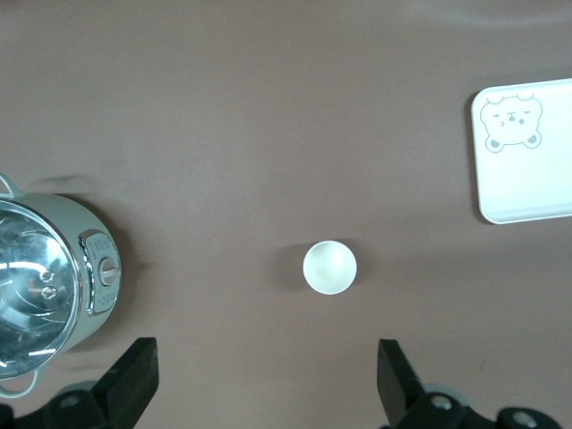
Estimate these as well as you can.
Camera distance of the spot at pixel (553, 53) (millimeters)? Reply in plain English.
The spot at pixel (553, 53) sits 602 mm from the camera.

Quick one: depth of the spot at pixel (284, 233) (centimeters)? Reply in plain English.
From where the picture was taken, the spot at pixel (284, 233) is about 62 cm away.

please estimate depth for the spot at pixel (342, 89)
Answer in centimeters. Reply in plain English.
The distance between the lens and the spot at pixel (342, 89) is 61 cm.

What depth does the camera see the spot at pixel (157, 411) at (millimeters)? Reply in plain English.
Measured from the camera, the spot at pixel (157, 411) is 633 mm away.

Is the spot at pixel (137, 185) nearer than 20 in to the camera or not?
No.

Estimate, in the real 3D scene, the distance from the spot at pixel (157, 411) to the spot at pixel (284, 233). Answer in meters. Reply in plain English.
A string stretched from the spot at pixel (157, 411) to the spot at pixel (284, 233) would measure 0.37 m.

